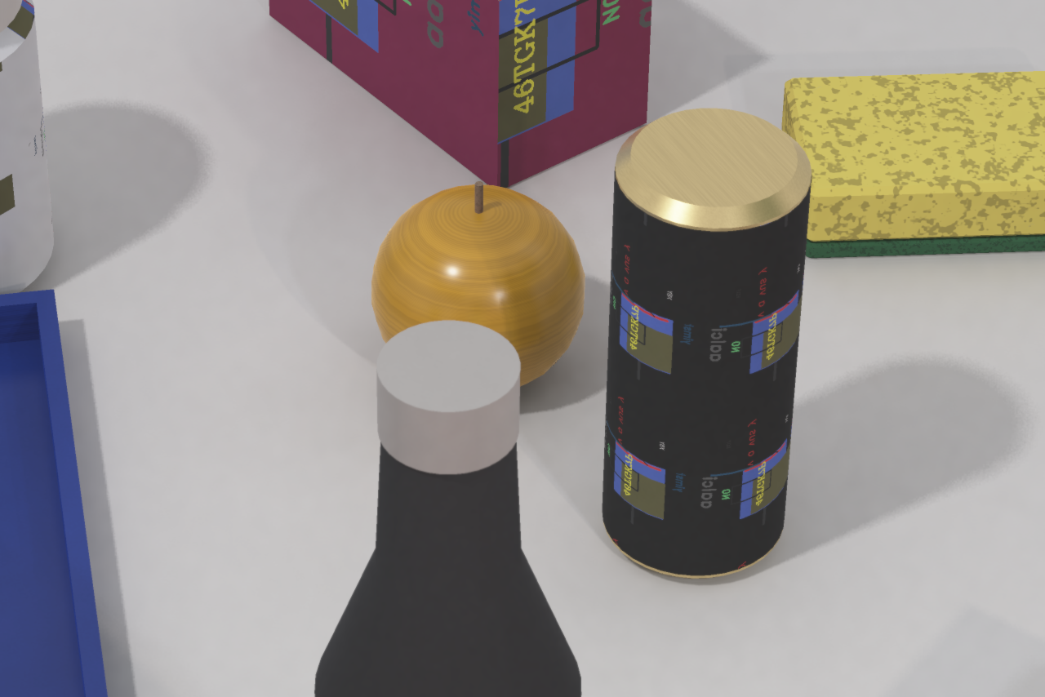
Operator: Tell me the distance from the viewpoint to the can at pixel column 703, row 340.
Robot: about 98.8 centimetres
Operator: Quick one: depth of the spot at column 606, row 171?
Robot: about 120.0 centimetres
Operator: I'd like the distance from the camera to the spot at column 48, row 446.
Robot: about 108.5 centimetres
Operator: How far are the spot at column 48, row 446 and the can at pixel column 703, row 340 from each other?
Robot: about 21.6 centimetres
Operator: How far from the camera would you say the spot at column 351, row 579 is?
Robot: about 104.7 centimetres
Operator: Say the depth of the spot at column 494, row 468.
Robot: about 76.4 centimetres
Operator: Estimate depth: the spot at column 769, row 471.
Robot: about 102.8 centimetres
